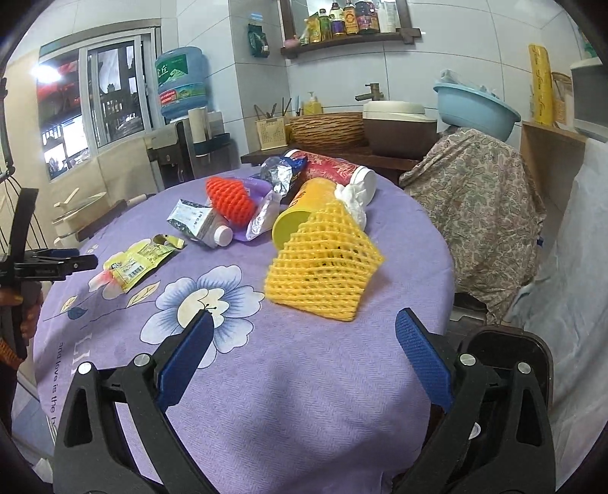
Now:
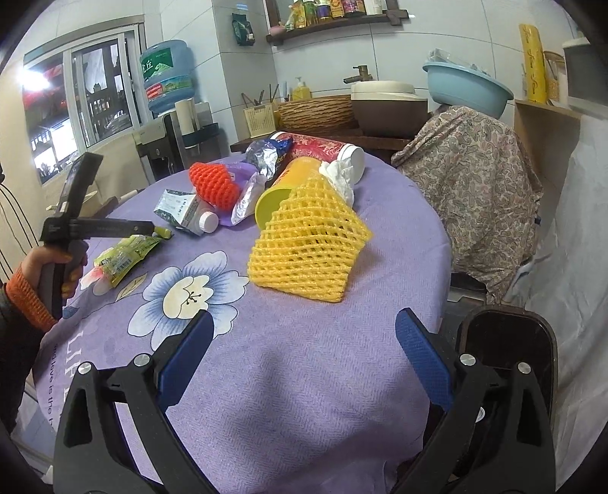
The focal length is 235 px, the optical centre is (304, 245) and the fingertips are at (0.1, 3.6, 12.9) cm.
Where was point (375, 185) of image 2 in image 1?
[385, 207]
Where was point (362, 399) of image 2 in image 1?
[370, 410]
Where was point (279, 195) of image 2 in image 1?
[297, 216]
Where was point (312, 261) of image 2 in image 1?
[327, 281]
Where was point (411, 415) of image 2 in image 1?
[413, 426]
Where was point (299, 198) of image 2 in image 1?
[318, 222]
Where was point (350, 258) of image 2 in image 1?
[363, 281]
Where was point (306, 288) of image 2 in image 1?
[320, 307]
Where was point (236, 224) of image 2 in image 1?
[250, 240]
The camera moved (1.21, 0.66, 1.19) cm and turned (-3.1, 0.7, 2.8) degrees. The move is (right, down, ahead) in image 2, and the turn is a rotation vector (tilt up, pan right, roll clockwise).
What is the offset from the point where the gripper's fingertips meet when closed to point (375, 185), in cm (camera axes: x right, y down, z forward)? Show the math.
Match in image 1: (385, 207)
Lens distortion: small
Corrected for the turn = (385, 207) rotated by (3.1, -0.7, -2.8) degrees = (380, 190)
Parallax in x = 380 − 375 = 5 px, too small to triangulate
Depth ≈ 31.3 cm
Right of the camera ≈ 10.1 cm
Down from the camera ≈ -8.5 cm
From the fingertips = (right, down, depth) − fingertips = (10.1, -8.5, 31.3) − (0.1, 3.6, 12.9) = (10.0, -12.1, 18.4) cm
Would the fingertips close on that exact spot? no
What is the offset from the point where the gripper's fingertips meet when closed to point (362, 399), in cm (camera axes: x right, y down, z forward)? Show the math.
Match in image 1: (370, 410)
Lens distortion: too large to triangulate
Depth ≈ 11.6 cm
Right of the camera ≈ 3.5 cm
Down from the camera ≈ 9.3 cm
From the fingertips = (right, down, depth) − fingertips = (3.5, 9.3, 11.6) − (0.1, 3.6, 12.9) = (3.4, 5.7, -1.3) cm
Would the fingertips close on that exact spot? no
